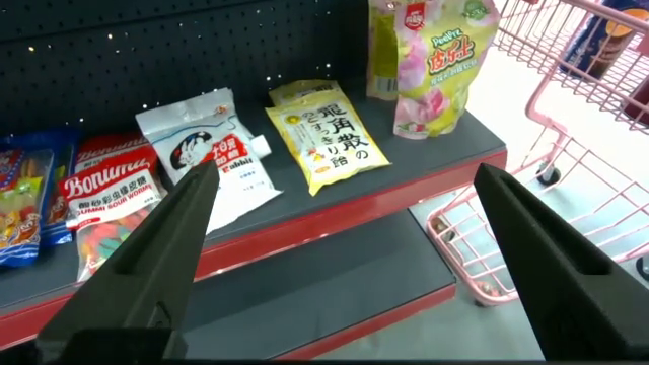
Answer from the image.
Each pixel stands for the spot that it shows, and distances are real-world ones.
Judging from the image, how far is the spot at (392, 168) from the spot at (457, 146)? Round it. roughly 5 in
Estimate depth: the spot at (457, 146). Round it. roughly 21 in
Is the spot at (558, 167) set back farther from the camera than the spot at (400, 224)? yes
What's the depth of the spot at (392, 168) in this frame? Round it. roughly 20 in
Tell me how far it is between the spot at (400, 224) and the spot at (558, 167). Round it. roughly 28 in
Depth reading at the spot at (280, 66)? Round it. roughly 23 in
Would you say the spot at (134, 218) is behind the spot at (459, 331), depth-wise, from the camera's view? no
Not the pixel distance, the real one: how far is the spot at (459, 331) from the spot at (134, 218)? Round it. roughly 30 in
